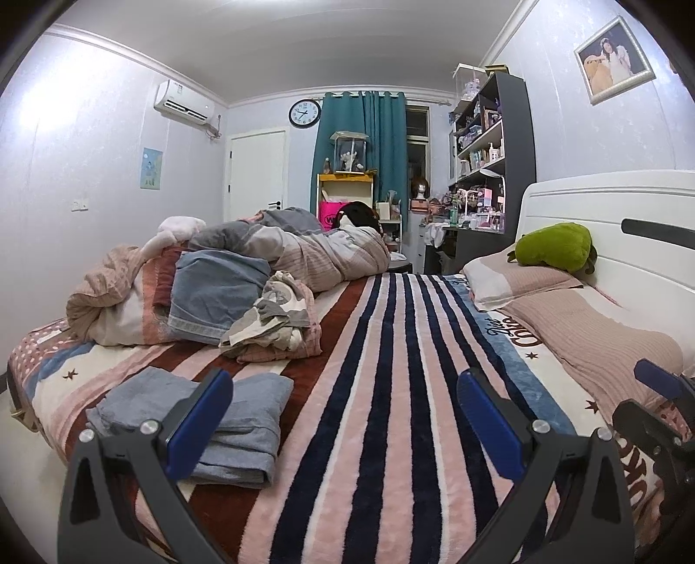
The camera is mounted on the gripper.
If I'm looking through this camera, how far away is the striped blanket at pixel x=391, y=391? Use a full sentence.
The estimated depth of the striped blanket at pixel x=391, y=391 from the camera is 0.45 m.
